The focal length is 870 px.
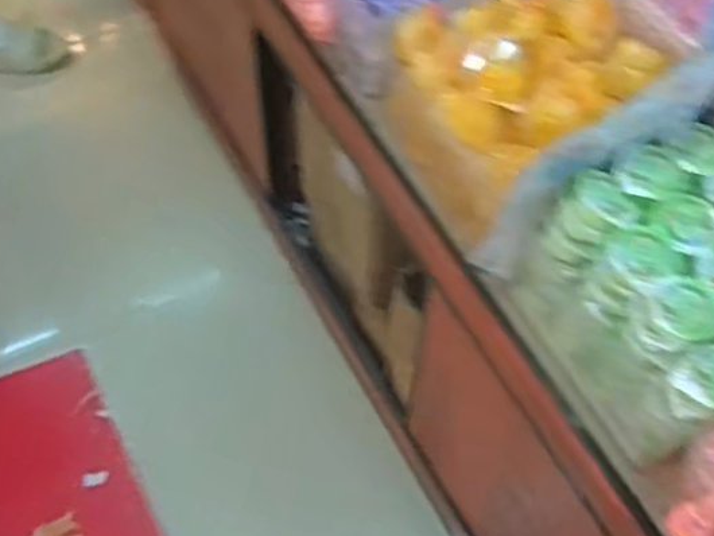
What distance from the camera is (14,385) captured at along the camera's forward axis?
165.0cm

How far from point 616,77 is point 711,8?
0.384ft

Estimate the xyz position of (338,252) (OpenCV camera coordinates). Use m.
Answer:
(-0.032, -0.026, 1.608)

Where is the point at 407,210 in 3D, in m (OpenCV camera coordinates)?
(0.069, -0.076, 1.186)

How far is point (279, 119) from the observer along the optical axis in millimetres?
1607

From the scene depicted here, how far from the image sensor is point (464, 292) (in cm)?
111.5

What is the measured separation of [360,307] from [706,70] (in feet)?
2.797

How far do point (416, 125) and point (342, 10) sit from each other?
20.0 centimetres

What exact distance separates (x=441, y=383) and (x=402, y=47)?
0.522m

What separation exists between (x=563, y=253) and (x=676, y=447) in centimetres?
23.9

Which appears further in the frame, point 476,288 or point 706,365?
point 476,288

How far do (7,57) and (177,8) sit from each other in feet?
1.262

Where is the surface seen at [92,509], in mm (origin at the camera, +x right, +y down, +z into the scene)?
(-466, 427, 1524)

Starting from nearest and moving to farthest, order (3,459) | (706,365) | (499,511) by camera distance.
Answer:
1. (706,365)
2. (499,511)
3. (3,459)

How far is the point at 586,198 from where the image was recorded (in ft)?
2.939

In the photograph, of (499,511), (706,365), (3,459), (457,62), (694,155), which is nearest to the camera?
(706,365)

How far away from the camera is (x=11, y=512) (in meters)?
1.507

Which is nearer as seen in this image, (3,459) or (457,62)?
(457,62)

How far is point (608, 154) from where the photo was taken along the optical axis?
913 millimetres

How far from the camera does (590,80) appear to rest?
965mm

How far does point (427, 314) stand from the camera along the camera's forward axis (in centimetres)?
127.1

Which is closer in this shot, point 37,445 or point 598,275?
point 598,275

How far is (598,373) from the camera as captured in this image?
3.089 ft
